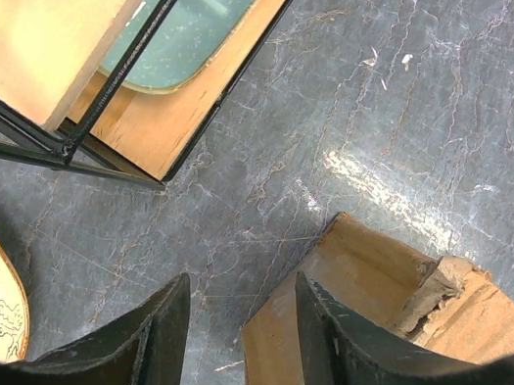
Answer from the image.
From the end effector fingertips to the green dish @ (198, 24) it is sixteen centimetres.
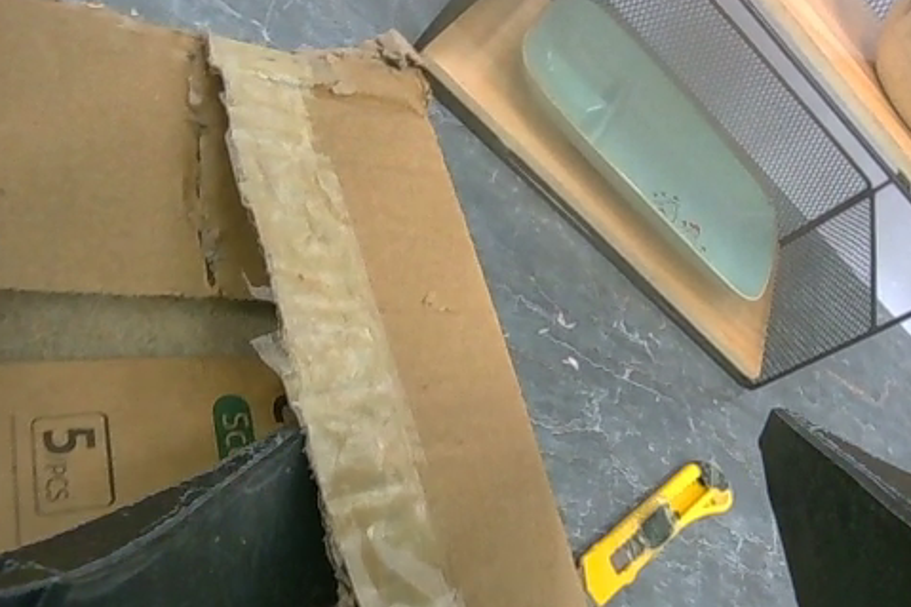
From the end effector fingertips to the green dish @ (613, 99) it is thirty-seven centimetres.
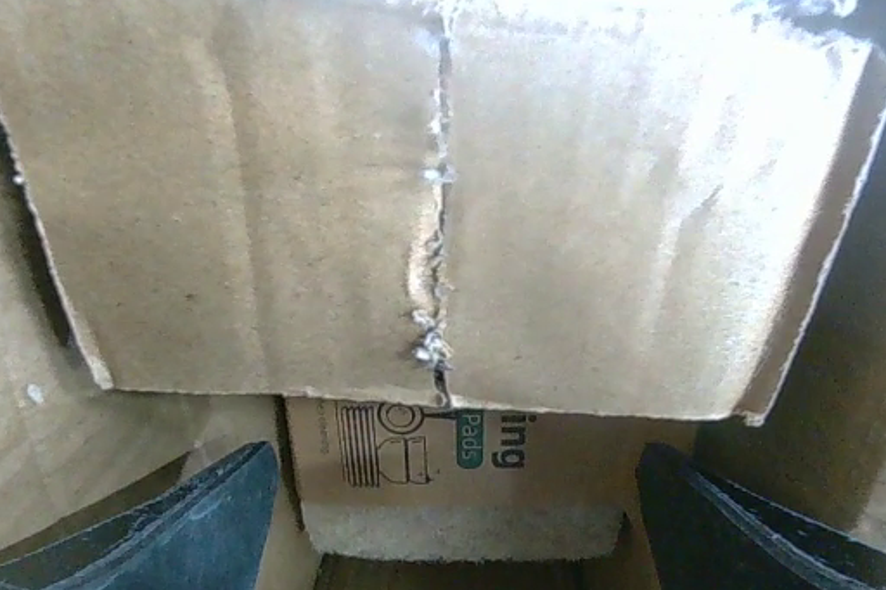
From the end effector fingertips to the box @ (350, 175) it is eight centimetres.
